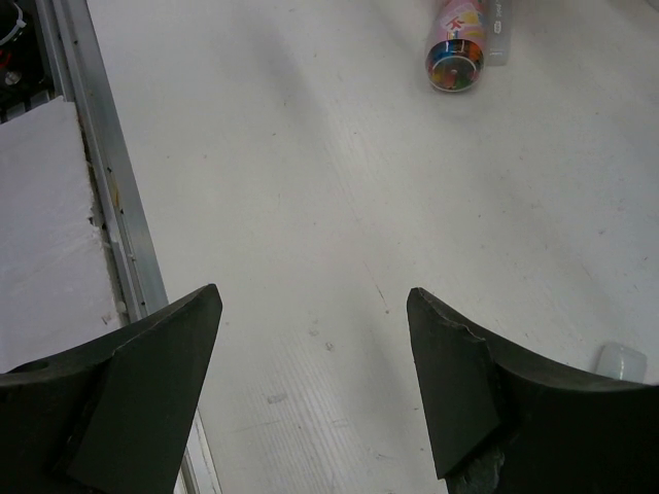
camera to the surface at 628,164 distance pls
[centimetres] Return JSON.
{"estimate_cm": 29}
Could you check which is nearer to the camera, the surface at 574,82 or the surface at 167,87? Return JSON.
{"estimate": "surface at 574,82"}
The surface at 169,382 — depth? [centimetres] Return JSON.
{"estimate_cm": 10}
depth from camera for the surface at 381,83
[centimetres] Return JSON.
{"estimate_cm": 35}
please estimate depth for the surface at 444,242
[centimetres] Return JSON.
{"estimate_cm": 30}
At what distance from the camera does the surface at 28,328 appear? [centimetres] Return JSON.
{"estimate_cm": 34}
